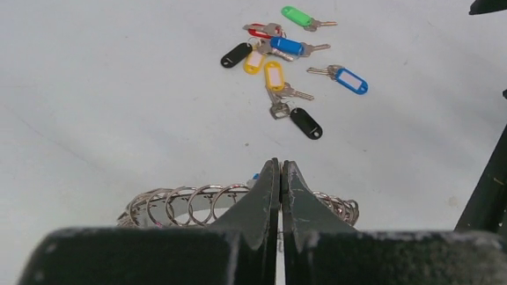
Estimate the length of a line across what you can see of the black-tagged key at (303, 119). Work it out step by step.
Physical size ≈ 4.8 cm
Opposite edges: (293, 109), (319, 137)
Size in the image = √((319 - 293)² + (137 - 109)²) = 38 px
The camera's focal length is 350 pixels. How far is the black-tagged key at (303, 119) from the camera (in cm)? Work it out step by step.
Distance from the camera = focal length × physical size / size in the image = 350 × 4.8 / 38 = 44.2 cm
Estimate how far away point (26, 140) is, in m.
0.363
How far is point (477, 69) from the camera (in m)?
0.520
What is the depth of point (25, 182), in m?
0.344
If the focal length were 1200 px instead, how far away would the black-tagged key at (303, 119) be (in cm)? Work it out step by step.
Distance from the camera = focal length × physical size / size in the image = 1200 × 4.8 / 38 = 151.6 cm
